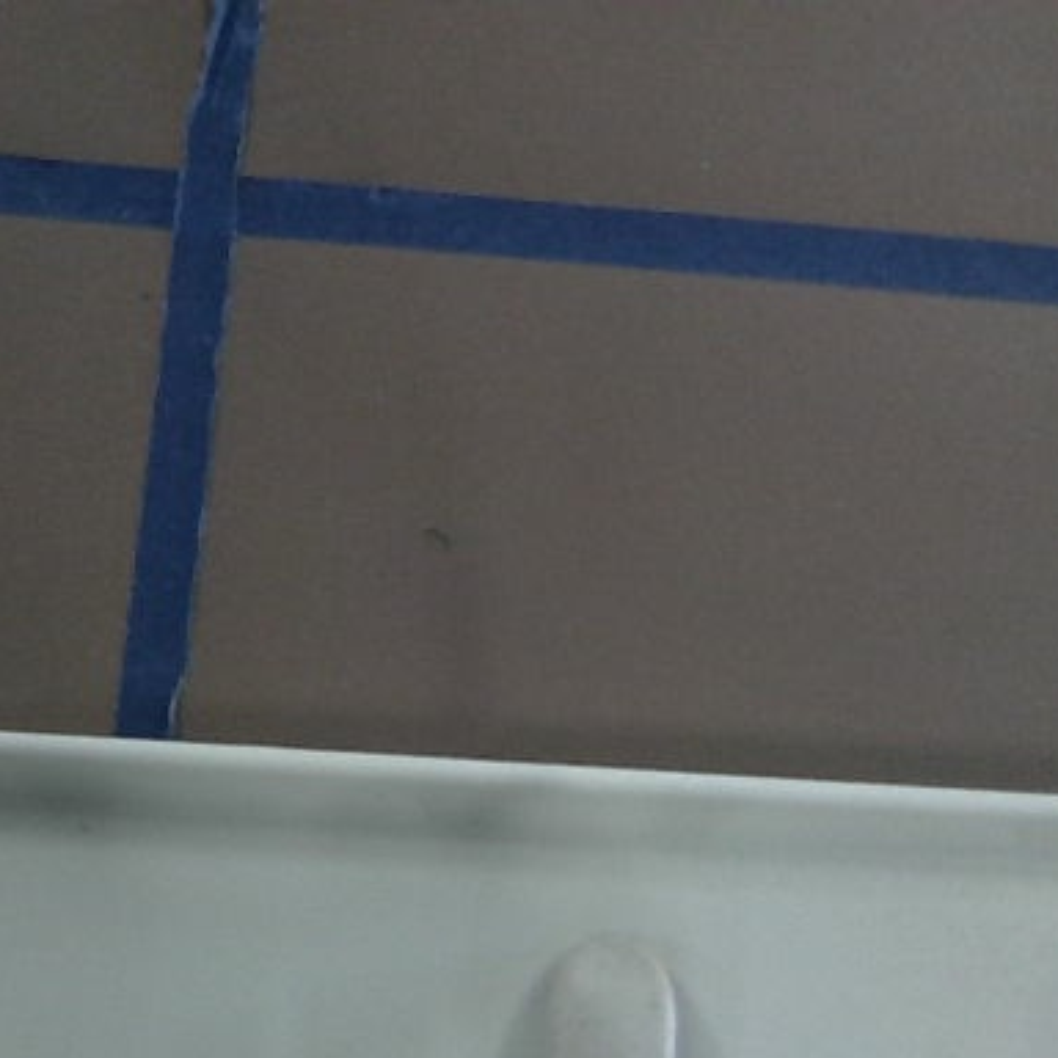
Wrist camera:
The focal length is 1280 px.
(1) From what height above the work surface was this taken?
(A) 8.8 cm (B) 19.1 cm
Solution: B
